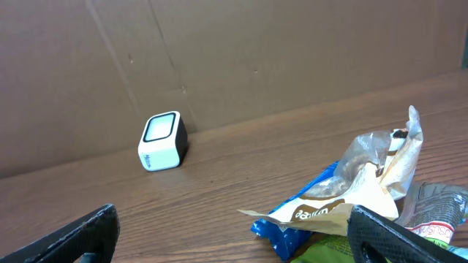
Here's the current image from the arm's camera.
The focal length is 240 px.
Suppose the picture is spun 180°: on which side of the scanner at pixel <162, 140> does the blue packet at pixel <283, 239> land, left or right?
left
If I nudge the scanner at pixel <162, 140> closer to the tan packet at pixel <351, 191>, which way does it travel in the photo, right or left?
right
If you read the image row by row starting at the bottom edge, which of the tan packet at pixel <351, 191> or the scanner at pixel <162, 140> comes up first?
the tan packet
Would turning the camera left swing it toward or away from the tan packet at pixel <351, 191>?
away from
If the photo is revealed on screen with an upward wipe, which of the blue packet at pixel <283, 239> or the tan packet at pixel <351, 191> shows up first?
the blue packet
